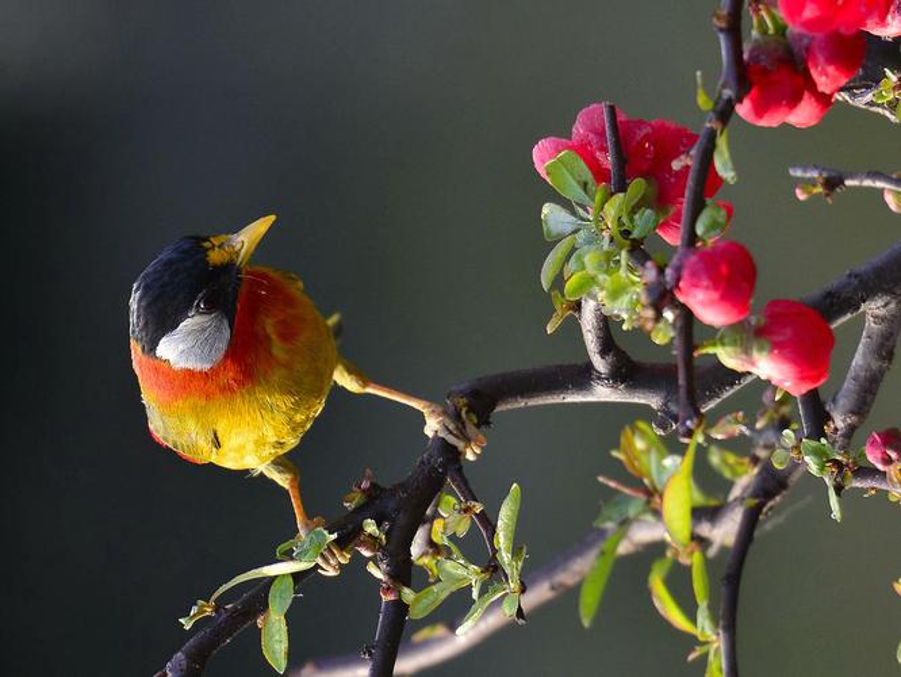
what is distance of point x=736, y=295 to the camera
Answer in mm. Digits only.
253
Please verify whether the lens is less than 180 millimeters from the bird near x=246, y=364. Return a boolean.
false
Distance from camera to point x=250, y=308: does it exceed 300 millimeters? Return a boolean.
true
How far from the camera would you say point x=287, y=427 is? Answer in mm. Digits only.
430
How far does point x=238, y=401 lie from the point of view of this shot? Answer in mm. Digits only.
426
In the actual world, point x=736, y=295 is how far from the bird near x=246, y=364? Answer in mm. Digits only.
199
Calculate the distance from point x=287, y=427 to point x=250, y=308. Answer in mm. Digits only.
36
